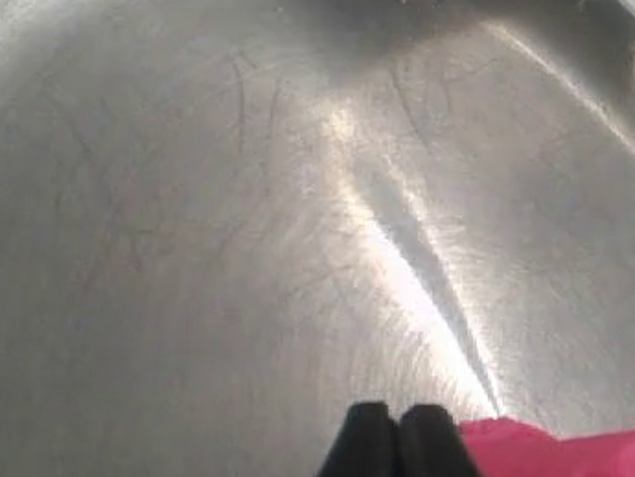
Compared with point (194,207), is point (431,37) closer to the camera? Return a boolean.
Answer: false
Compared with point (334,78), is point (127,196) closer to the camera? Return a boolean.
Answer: true
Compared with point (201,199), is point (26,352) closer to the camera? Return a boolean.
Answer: true
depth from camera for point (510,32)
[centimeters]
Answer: 21.8 cm
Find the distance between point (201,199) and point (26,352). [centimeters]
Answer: 3.8 cm
